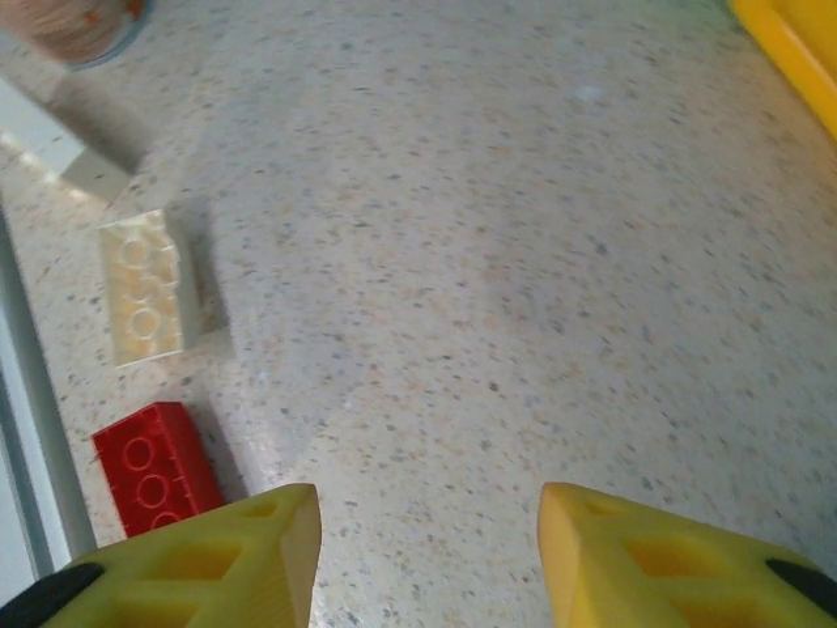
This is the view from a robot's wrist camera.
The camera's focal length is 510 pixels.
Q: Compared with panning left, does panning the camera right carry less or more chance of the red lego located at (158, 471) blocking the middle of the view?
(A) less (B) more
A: (A) less
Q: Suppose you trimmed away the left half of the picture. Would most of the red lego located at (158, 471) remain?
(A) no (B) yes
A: (A) no
